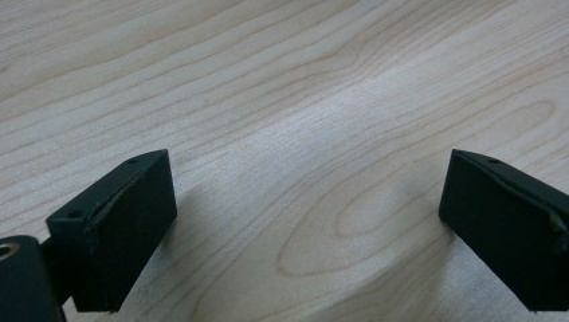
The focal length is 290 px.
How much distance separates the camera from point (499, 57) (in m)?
0.141

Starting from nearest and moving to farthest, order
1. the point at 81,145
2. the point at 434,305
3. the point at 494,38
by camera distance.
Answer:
the point at 434,305
the point at 81,145
the point at 494,38

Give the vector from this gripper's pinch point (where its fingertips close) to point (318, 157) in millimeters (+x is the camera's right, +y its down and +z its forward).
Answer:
(4, -9, 1)

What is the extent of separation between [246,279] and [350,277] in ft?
0.112

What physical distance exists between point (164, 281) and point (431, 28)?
0.542 ft

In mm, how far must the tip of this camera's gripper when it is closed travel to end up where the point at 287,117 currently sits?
29

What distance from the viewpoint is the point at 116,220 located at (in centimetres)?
6.5

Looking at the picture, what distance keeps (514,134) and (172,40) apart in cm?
15.9

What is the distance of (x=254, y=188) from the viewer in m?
0.108

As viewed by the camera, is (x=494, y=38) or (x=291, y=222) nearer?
(x=291, y=222)

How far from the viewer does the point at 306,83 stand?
0.131 metres

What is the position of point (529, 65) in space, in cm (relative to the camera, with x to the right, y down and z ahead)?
(11.8, -4.6, 13.9)

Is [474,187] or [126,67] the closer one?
[474,187]

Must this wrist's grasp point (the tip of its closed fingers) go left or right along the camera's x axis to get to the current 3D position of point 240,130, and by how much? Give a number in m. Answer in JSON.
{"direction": "left", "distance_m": 0.027}

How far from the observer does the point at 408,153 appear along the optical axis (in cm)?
11.6

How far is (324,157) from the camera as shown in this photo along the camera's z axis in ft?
0.375

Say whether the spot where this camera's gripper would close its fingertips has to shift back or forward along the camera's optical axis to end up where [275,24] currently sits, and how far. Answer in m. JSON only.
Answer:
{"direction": "forward", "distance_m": 0.033}

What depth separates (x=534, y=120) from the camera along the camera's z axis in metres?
0.125

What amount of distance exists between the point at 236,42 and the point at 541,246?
0.442 feet

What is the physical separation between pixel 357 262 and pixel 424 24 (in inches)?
4.96

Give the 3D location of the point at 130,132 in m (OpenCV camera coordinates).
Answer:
(-0.062, -0.012, 0.118)

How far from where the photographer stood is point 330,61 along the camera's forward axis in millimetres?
137

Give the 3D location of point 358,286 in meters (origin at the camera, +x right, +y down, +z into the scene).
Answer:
(0.024, 0.040, 0.094)

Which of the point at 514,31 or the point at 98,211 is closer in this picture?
the point at 98,211

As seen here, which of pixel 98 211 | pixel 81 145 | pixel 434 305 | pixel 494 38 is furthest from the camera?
pixel 494 38

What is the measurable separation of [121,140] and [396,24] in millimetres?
141

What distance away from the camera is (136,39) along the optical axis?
140 mm
